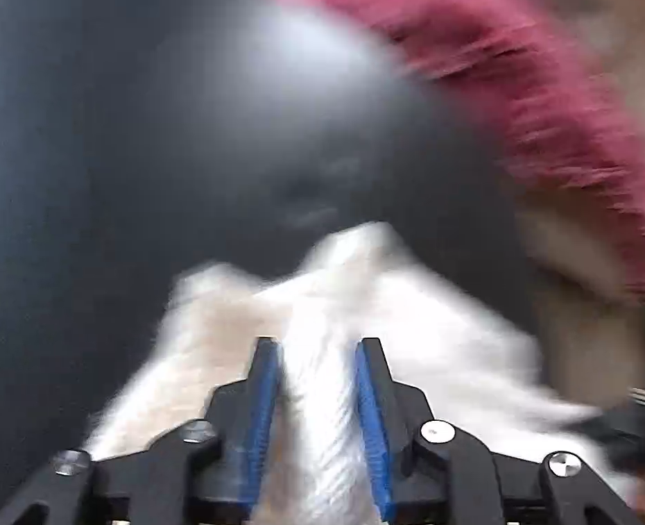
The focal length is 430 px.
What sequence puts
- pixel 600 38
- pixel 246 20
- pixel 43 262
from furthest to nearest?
pixel 600 38 → pixel 246 20 → pixel 43 262

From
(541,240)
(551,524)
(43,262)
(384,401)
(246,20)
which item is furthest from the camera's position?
(541,240)

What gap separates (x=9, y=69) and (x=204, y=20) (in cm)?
17.0

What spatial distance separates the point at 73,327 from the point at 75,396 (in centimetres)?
3.0

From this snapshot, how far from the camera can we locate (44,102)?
19.4cm

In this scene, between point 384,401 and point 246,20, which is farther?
point 246,20

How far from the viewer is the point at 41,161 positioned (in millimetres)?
180

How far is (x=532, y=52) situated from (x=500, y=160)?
49.6cm

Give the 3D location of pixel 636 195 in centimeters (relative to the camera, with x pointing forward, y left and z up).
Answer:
(98.2, -91.3, 17.7)

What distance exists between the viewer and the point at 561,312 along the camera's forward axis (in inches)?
52.76

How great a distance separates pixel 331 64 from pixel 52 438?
1.174ft

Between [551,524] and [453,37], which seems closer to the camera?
[551,524]

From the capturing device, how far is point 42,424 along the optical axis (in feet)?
0.43

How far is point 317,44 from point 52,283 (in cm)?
32.3

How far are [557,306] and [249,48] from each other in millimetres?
1407

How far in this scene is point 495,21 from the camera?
0.71m

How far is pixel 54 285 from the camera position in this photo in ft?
0.52

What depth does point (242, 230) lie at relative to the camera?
225 mm

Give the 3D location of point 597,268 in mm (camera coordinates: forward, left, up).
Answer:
(1232, -933, -35)

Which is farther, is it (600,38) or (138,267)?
(600,38)

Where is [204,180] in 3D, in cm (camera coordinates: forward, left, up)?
(22.8, 6.5, 4.5)

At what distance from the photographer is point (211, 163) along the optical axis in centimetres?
23.6

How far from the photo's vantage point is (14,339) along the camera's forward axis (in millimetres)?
140
